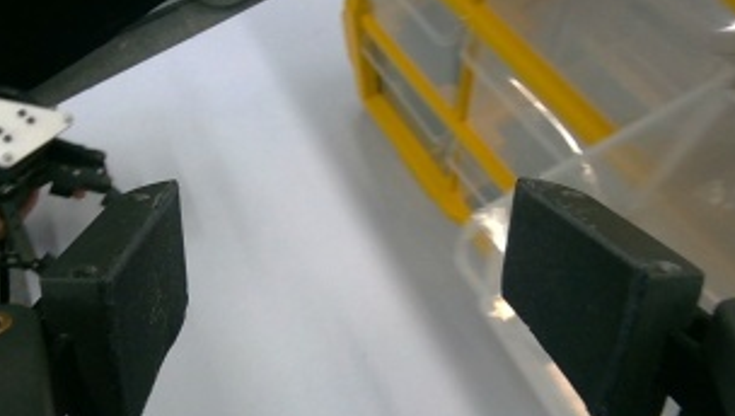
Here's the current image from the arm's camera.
Q1. Say which is more distant from the camera: the surface at (245, 344) or the surface at (187, 141).
A1. The surface at (187, 141).

Q2. Say which is more distant from the camera: the surface at (151, 153) or the surface at (39, 122).
A2. The surface at (151, 153).

Q3. Say which is more distant from the camera: the surface at (83, 284) or the surface at (547, 114).
A3. The surface at (547, 114).

Q4. So how far away from us is the surface at (279, 257) in this picture?
A4. 449 mm.

Q5. What's the as-the-crow-flies distance from the surface at (83, 284) to the surface at (39, 122)?
A5. 340 mm.

Q6. What's the as-the-crow-flies distance from the surface at (279, 257) to the surface at (245, 344)?
A6. 79 mm.

Q7. Distance, the surface at (547, 114) to the surface at (151, 153)?
A7. 396 mm.

